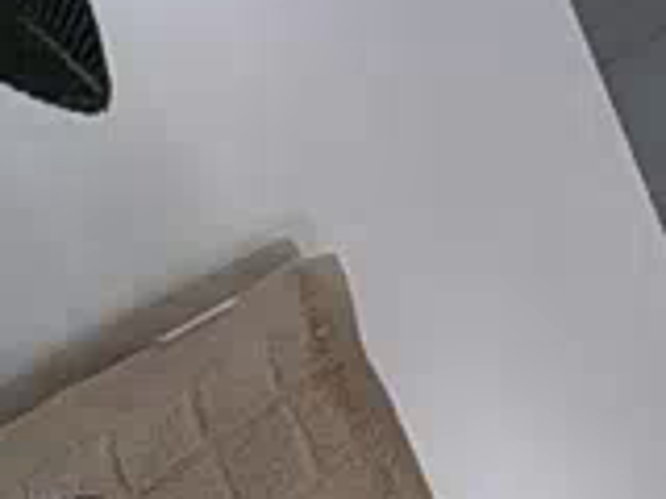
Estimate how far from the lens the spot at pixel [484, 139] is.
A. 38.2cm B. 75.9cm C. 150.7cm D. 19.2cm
A. 38.2cm
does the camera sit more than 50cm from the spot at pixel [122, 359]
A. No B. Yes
A. No
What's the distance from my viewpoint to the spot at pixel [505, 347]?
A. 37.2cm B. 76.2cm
A. 37.2cm
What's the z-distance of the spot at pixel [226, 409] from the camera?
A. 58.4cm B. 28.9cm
B. 28.9cm
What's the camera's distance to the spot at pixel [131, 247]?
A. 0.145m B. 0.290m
B. 0.290m
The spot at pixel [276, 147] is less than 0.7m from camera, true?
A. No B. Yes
B. Yes
